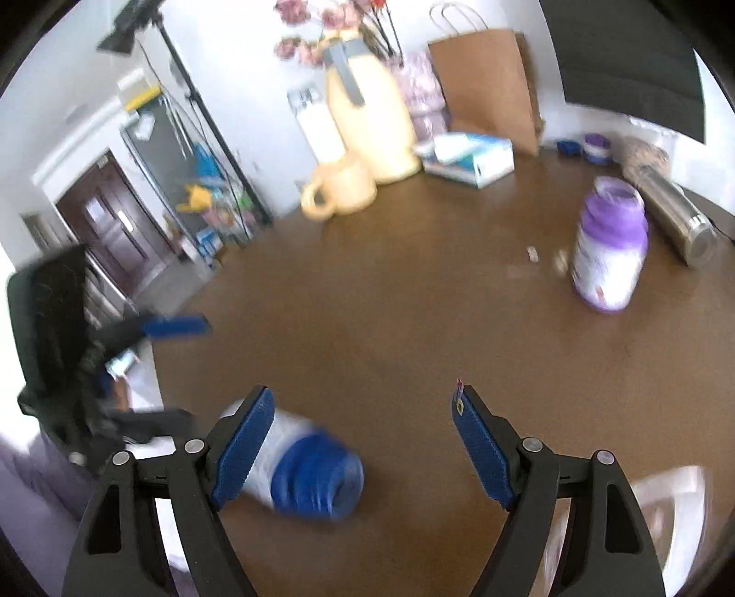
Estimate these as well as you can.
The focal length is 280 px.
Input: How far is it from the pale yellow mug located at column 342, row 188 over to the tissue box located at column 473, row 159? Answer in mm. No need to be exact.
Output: 211 mm
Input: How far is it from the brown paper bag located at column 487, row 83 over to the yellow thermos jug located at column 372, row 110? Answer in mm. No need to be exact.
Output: 240 mm
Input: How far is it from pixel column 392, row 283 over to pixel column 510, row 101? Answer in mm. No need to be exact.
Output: 436 mm
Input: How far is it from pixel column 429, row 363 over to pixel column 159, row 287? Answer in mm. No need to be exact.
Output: 3918 mm
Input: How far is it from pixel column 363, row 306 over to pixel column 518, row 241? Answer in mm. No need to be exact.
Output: 188 mm
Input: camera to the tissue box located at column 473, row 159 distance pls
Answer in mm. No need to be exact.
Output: 342 mm
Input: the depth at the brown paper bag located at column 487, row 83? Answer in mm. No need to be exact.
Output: 364 mm
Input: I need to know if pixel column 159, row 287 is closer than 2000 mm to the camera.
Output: No
